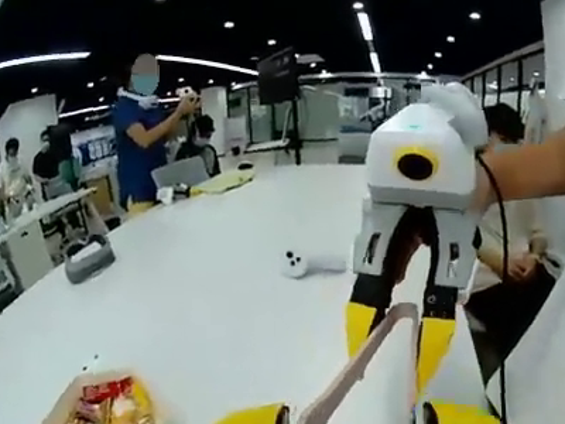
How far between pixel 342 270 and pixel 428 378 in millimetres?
452

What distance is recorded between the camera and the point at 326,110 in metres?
5.983

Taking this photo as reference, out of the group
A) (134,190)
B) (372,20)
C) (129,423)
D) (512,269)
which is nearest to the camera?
(129,423)

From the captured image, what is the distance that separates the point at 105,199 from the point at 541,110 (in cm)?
525.6

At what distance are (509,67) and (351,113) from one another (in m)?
3.258

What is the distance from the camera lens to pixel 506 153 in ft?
0.797

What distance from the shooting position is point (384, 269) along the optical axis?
0.627 feet

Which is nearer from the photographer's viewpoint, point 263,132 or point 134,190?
point 134,190

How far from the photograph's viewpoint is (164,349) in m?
0.416

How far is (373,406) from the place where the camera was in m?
0.278

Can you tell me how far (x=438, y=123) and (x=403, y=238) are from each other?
0.096 m

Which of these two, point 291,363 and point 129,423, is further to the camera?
point 291,363

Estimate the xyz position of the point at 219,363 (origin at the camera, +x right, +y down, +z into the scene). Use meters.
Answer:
(-0.098, 0.207, 0.381)

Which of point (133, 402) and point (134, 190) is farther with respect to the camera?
point (134, 190)

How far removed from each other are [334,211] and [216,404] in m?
0.743

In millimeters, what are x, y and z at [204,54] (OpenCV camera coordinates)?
(-1601, -2968, 4966)

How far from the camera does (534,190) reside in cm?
23.5

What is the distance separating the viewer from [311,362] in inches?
14.30

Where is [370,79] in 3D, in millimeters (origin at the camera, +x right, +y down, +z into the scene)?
(1671, -2833, 5674)

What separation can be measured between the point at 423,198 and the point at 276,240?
1.963ft

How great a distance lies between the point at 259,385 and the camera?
336mm

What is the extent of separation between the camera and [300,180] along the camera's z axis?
1.471 meters

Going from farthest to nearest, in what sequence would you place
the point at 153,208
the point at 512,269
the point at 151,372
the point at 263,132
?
the point at 263,132 → the point at 153,208 → the point at 512,269 → the point at 151,372
